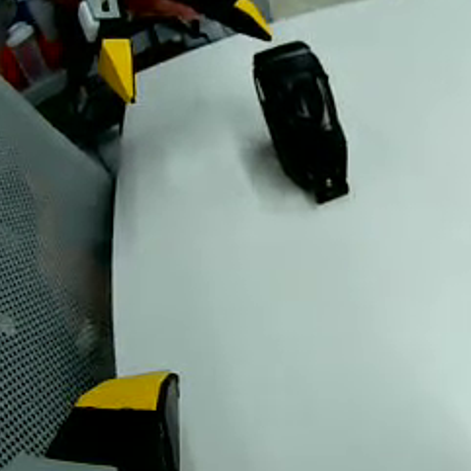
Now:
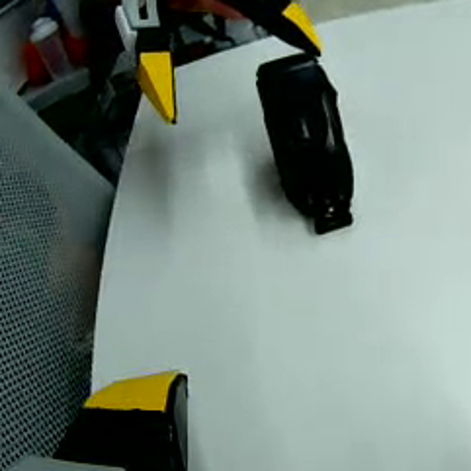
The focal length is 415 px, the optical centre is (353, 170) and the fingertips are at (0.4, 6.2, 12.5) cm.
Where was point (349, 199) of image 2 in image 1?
[344, 174]
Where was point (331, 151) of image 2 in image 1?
[327, 129]
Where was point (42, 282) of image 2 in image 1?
[54, 272]
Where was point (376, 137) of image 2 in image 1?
[362, 125]
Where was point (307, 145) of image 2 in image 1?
[306, 124]
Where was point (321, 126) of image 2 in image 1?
[318, 105]
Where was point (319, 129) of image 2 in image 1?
[316, 109]
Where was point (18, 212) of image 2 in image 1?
[26, 203]
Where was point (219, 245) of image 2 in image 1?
[225, 224]
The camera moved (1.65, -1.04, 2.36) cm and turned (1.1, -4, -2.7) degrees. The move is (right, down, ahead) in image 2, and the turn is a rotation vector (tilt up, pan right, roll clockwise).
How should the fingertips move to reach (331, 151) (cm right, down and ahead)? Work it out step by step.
In image 1: (327, 129)
Lens distortion: small
With the camera's turn undone = (327, 129) rotated by (-1.1, 4, 2.7) degrees = (358, 137)
Parallax in x = 358 - 331 = 27 px
Pixels from centre = 358 - 353 = 5 px
Depth = (focal length * move right - pixels from centre * move ahead) / parallax = (415 * 1.65 - 5 * 2.36) / 27 = (684.75 - 11.8) / 27 = 672.95 / 27 = 24.9 cm
Right of the camera = (x - centre x) * depth / focal length = (331 - 353) * 24.9 / 415 = -1.3 cm
Down from the camera = (y - centre y) * depth / focal length = (151 - 170) * 24.9 / 415 = -1.1 cm
From the fingertips = (right, down, depth) - fingertips = (-1.3, -1.1, 24.9) - (0.4, 6.2, 12.5) = (-1.7, -7.3, 12.4) cm
Is that point where the fingertips would close? no
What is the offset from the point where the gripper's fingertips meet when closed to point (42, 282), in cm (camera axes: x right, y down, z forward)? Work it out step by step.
In image 1: (54, 272)
Lens distortion: too large to triangulate
Depth: about 21.0 cm
Right of the camera: about -20.6 cm
Down from the camera: about 7.4 cm
From the fingertips = (right, down, depth) - fingertips = (-20.6, 7.4, 21.0) - (0.4, 6.2, 12.5) = (-21.0, 1.2, 8.5) cm
Is that point where the fingertips would close? no
